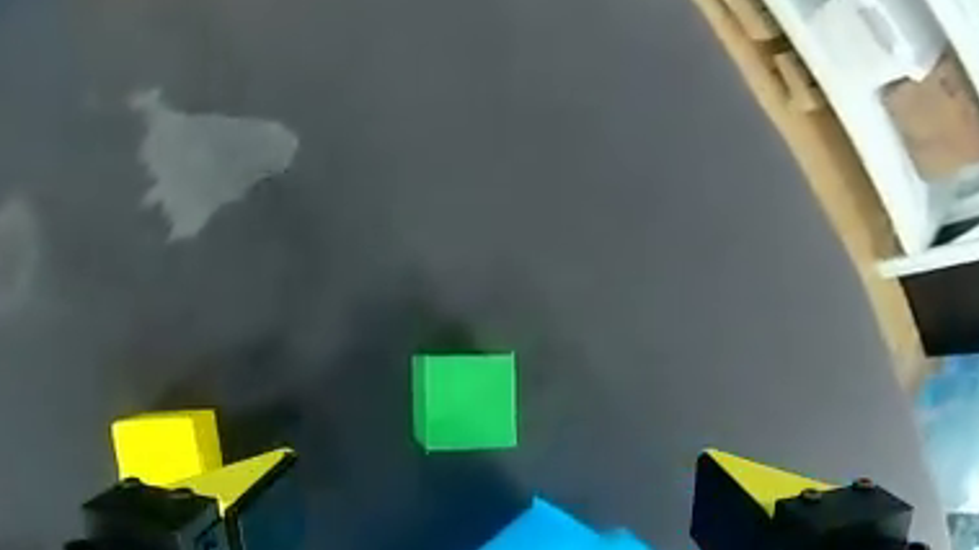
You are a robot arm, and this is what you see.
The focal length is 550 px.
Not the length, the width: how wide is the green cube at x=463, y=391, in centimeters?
~3.1 centimeters
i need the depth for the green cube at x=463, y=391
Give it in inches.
~6.4 inches
